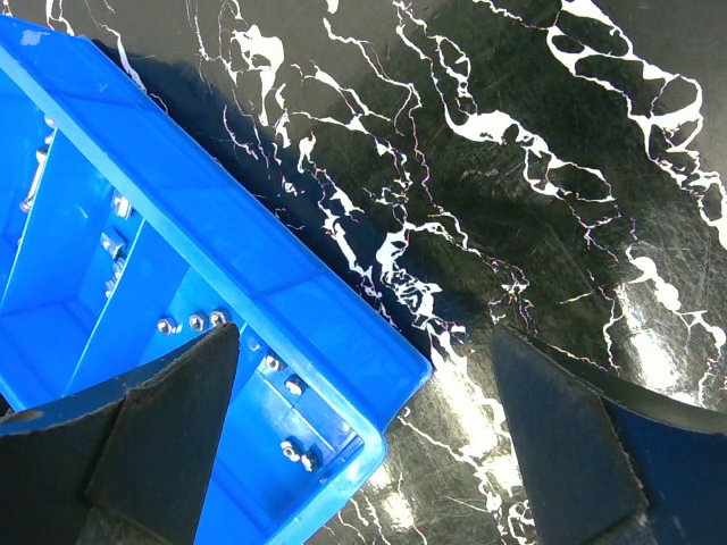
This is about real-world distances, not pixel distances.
[request] How far would I have to move to get from the spot at pixel (233, 42) to the spot at pixel (272, 439) in a straight line? Tell me briefly.
[reply] Estimated: 0.258 m.
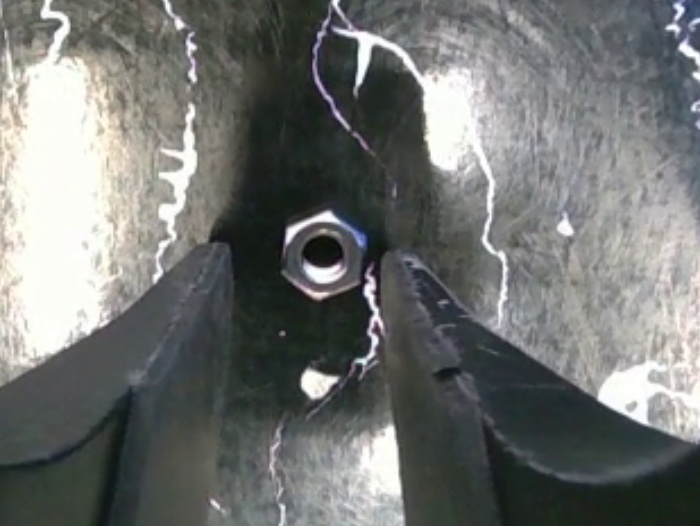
[request] How far would I have to move to get from the spot at pixel (603, 55) to the spot at pixel (82, 307) in a straight line? Tell me briefly.
[reply] Estimated: 0.099 m.
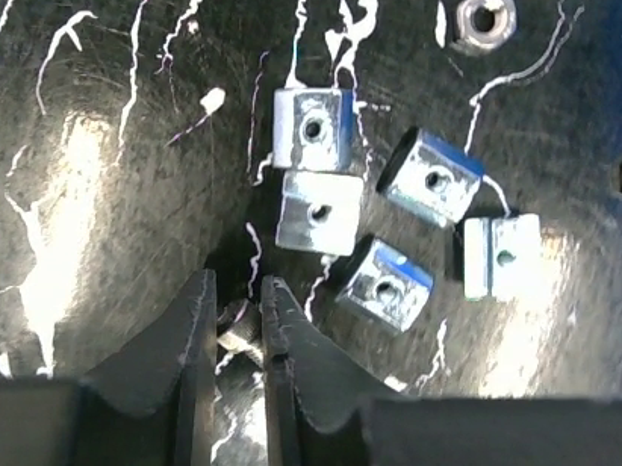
[request] How far would I have to move to get from the spot at pixel (115, 27) to the spot at pixel (528, 460) in a straight line? Tell me briefly.
[reply] Estimated: 0.136 m.
